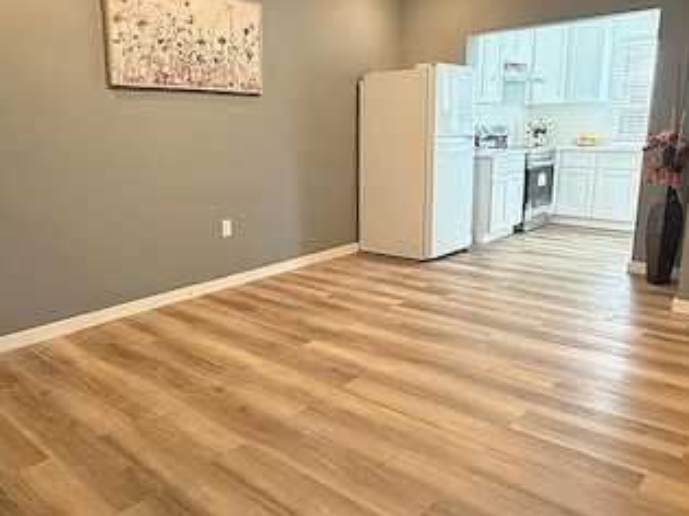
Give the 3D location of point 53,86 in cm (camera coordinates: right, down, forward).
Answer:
(-161, -95, 273)

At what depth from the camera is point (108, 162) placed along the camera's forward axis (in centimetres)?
304

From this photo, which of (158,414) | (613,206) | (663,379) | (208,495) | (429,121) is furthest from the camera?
(613,206)

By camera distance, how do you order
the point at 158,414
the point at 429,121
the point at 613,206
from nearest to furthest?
the point at 158,414
the point at 429,121
the point at 613,206

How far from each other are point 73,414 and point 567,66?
633cm

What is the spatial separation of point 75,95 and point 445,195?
3.04 metres

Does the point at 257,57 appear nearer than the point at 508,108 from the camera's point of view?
Yes

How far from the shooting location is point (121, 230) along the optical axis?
10.5 ft

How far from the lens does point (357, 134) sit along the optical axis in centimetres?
490

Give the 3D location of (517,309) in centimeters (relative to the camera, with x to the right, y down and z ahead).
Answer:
(107, 31, 351)

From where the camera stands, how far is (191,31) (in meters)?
3.30

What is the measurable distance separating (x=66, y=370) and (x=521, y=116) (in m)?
6.20

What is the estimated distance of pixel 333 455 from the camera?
1946mm

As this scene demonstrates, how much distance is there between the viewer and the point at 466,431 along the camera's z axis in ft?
6.94

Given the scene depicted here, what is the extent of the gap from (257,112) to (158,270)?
54.3 inches

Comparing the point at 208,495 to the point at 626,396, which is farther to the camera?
the point at 626,396

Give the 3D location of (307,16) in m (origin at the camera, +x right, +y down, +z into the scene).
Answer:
(-0.32, -1.94, 4.14)

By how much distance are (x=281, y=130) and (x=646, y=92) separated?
170 inches

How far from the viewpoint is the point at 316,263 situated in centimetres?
466

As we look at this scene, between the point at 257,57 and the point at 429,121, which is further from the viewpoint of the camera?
the point at 429,121

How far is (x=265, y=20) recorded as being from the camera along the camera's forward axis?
3.81m

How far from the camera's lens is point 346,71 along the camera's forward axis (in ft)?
15.2

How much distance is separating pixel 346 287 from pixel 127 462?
7.59ft
